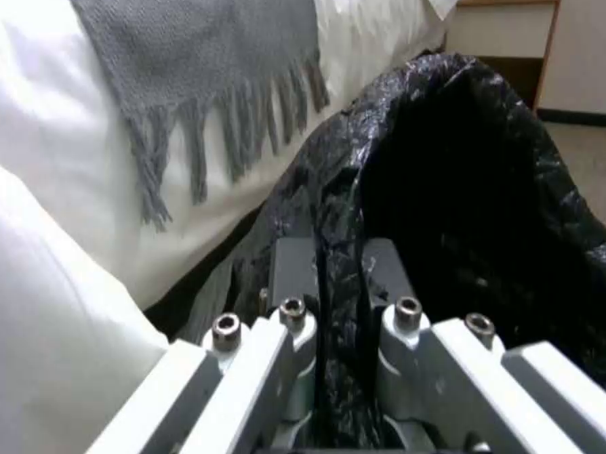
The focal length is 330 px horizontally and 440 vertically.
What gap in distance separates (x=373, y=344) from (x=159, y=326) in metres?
0.420

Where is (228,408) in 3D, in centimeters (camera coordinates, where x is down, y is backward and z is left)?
(2.7, -6.5, 1.5)

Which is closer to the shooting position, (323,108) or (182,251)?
(182,251)

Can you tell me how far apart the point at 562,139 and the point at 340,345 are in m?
1.811

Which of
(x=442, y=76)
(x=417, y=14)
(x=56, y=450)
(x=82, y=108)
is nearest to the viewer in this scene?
(x=442, y=76)

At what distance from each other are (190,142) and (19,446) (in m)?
0.263

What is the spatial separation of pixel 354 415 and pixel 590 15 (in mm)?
1960

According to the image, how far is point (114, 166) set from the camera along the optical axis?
0.324 m

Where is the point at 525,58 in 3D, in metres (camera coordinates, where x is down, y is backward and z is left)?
(-0.511, -1.348, -0.902)

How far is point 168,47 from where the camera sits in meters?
0.376

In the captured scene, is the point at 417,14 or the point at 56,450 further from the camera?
the point at 417,14

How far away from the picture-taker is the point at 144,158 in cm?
33.9

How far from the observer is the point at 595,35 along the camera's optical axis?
1.455 m

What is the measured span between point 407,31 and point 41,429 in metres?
1.132

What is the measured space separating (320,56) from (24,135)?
0.510 metres

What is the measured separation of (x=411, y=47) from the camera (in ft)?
3.719

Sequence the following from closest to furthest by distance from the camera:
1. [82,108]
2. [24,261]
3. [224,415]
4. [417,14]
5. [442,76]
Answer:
[224,415] → [442,76] → [24,261] → [82,108] → [417,14]

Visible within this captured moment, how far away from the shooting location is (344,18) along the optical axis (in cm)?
70.8

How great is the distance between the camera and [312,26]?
0.624 meters

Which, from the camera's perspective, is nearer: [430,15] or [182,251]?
[182,251]

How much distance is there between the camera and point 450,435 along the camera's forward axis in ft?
0.252

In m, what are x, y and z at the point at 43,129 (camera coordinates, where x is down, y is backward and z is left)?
(-0.061, -0.274, 0.219)

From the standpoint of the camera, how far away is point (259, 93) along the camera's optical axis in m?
0.498
